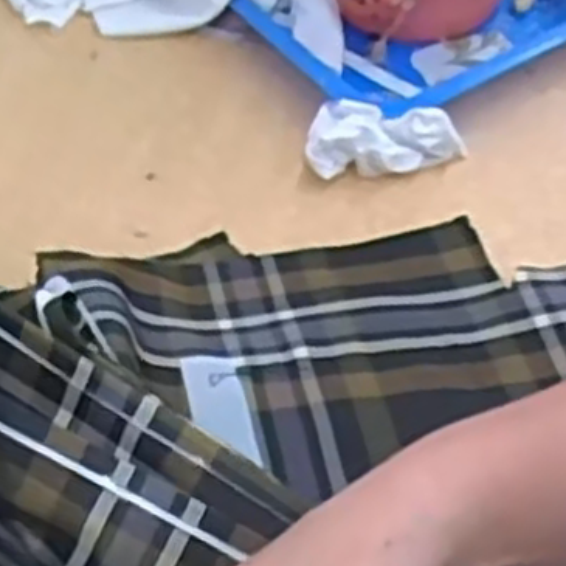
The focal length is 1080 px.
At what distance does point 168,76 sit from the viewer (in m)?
0.639

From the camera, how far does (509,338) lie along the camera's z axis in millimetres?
502

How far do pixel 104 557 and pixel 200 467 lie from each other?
1.75 inches

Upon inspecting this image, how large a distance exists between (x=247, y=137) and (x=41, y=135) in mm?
118

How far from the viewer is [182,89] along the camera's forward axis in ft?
2.062

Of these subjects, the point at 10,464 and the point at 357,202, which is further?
the point at 357,202

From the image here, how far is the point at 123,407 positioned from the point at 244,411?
8.6 cm

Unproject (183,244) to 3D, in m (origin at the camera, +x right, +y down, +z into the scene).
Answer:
(-0.051, -0.020, 0.554)

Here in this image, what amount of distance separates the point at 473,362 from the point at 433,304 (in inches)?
1.52

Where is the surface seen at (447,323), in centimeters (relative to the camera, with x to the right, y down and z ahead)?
(7.6, 1.9, 51.0)

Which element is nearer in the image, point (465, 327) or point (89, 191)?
point (465, 327)

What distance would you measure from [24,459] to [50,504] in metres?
0.018

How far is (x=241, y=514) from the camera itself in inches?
14.76

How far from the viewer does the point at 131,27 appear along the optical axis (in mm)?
676

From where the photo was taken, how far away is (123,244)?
21.70 inches

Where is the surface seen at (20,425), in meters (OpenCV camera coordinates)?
(-0.090, 0.049, 0.365)

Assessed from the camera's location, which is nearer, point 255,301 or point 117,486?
point 117,486

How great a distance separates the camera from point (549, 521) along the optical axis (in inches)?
12.71

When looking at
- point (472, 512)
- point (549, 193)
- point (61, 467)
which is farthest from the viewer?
point (549, 193)

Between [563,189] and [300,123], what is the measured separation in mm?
147

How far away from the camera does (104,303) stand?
45.4 centimetres

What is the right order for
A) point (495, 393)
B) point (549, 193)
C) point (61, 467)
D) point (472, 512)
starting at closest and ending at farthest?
point (472, 512)
point (61, 467)
point (495, 393)
point (549, 193)

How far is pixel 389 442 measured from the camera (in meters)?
0.462
